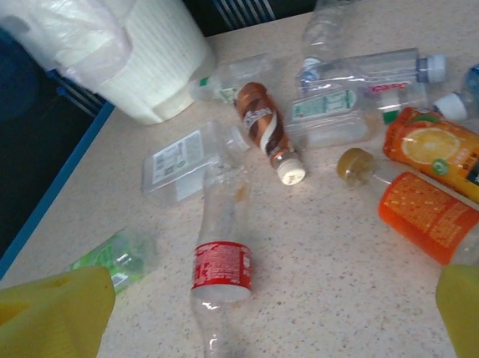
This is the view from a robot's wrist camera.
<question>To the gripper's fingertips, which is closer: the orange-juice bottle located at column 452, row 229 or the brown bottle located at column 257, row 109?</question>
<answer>The orange-juice bottle.</answer>
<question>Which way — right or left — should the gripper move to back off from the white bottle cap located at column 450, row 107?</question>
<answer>Left.</answer>
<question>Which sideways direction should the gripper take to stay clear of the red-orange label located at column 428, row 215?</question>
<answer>Left.</answer>
